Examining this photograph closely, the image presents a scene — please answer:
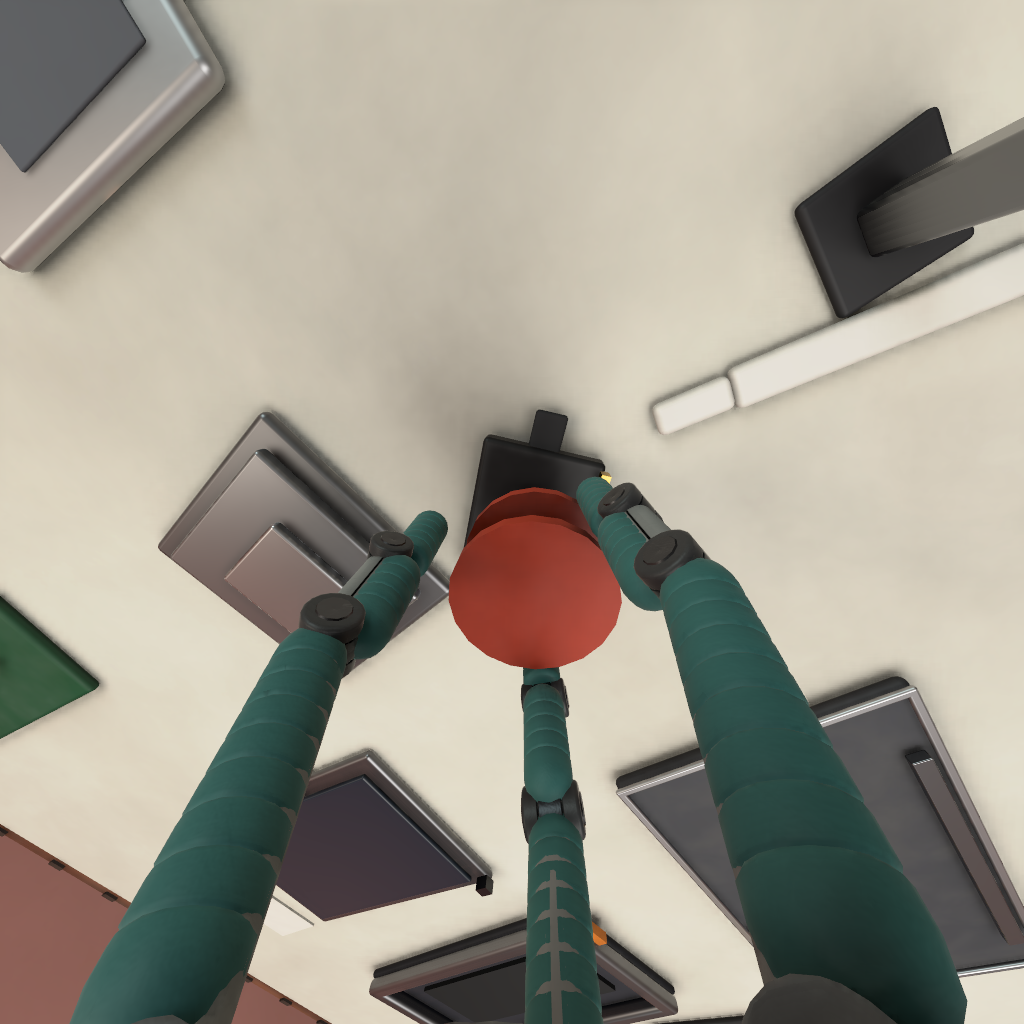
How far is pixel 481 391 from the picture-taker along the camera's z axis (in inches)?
8.27

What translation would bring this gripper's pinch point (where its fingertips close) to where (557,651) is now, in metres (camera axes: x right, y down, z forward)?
(0.015, 0.033, -0.015)

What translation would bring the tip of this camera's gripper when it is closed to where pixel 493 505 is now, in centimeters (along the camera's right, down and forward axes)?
(-1.2, -2.6, 0.1)

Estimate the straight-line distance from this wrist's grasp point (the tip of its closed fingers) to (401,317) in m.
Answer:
0.15

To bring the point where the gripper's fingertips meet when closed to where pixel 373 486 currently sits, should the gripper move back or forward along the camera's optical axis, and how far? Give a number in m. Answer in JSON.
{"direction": "forward", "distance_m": 0.072}

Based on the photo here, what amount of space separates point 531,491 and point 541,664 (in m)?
0.07

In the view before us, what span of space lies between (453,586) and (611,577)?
0.06 meters

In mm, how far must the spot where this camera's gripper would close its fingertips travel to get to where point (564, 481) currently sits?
66

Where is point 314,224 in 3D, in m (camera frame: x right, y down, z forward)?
(-0.099, -0.144, 0.187)

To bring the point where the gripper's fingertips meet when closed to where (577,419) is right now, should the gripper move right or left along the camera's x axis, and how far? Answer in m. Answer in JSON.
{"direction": "right", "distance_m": 0.033}

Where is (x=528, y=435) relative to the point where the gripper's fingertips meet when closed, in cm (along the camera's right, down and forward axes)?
(0.6, -6.7, 5.1)

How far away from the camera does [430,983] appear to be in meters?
0.47

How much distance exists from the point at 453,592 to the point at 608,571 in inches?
2.32

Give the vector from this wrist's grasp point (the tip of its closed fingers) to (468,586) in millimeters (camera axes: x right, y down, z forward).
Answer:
(-20, 5, -23)

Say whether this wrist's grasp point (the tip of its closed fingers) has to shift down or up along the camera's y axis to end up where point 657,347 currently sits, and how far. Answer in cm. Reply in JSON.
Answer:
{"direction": "up", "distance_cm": 10.8}

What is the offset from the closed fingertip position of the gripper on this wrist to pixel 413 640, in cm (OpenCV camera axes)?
(-7.8, 7.3, 11.5)

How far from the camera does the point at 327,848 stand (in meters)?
0.37

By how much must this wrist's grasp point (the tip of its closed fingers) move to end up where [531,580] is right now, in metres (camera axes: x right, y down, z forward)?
(0.004, 0.003, -0.026)

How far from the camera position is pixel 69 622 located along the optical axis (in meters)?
0.30

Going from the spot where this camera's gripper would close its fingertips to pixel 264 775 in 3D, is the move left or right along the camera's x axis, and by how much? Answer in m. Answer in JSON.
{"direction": "left", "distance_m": 0.042}
